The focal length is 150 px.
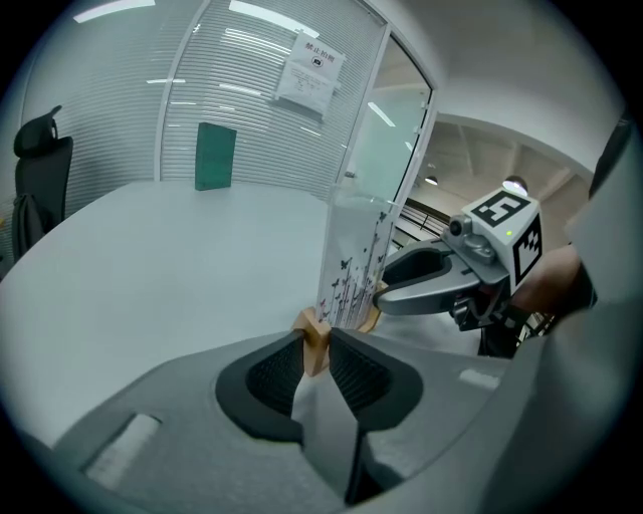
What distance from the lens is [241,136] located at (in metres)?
0.604

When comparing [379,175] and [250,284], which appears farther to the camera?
[379,175]

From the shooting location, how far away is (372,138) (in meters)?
1.569

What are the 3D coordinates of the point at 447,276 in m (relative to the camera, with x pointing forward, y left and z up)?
(0.120, -0.123, -0.021)

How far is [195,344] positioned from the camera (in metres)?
0.105

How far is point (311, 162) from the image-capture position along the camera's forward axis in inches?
34.58

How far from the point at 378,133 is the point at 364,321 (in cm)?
216.8

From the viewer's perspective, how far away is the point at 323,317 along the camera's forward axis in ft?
0.366

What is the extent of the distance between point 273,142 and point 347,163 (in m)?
0.546

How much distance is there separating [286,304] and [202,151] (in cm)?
62.0

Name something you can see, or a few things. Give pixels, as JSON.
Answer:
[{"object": "wall notice", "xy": [309, 73]}]

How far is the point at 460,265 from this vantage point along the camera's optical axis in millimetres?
123

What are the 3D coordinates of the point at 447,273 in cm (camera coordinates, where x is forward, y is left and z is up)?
(12.3, -12.6, -1.8)

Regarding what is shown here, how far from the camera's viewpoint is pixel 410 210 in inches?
80.79

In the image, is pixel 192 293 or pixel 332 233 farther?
pixel 192 293

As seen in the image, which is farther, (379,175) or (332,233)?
(379,175)

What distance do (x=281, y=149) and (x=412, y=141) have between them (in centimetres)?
151.0

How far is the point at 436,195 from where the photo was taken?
4.487m
